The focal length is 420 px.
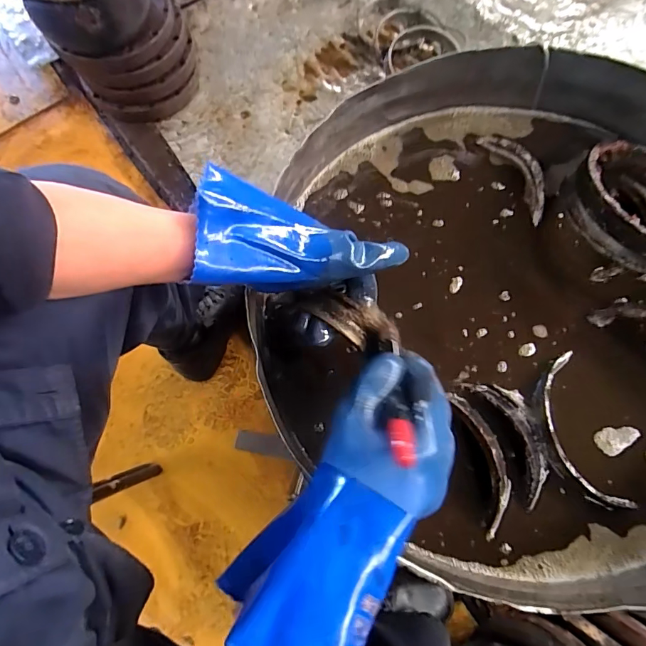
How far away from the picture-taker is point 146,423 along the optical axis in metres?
0.78

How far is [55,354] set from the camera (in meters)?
0.38

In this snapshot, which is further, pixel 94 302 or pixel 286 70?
pixel 286 70

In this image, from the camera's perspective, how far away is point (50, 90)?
38.92 inches

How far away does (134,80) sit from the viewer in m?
0.84

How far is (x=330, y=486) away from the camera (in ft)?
0.94

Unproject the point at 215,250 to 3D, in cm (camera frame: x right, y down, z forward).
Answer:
(-8.6, -5.8, 33.6)

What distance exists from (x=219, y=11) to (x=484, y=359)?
1.04 meters

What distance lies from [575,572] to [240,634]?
338 millimetres

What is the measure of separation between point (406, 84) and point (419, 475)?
443 mm

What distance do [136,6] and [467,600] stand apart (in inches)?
47.05

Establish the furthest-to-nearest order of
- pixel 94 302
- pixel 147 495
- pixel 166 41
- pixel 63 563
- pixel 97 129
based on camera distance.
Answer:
1. pixel 97 129
2. pixel 166 41
3. pixel 147 495
4. pixel 94 302
5. pixel 63 563

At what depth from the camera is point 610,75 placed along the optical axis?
49.2 cm

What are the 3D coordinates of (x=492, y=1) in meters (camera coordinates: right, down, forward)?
(0.400, -0.758, 0.993)

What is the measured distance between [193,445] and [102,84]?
2.427 feet

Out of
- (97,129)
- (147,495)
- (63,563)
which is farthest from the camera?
(97,129)

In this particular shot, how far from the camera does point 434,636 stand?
487 mm

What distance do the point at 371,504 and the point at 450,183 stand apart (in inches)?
16.56

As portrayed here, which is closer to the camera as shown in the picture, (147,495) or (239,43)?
(147,495)

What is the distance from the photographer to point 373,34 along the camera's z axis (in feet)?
3.25

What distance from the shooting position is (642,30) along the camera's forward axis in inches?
39.50

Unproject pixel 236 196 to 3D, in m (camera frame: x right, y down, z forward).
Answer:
(-0.071, -0.104, 0.344)

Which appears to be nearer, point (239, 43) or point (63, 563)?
point (63, 563)
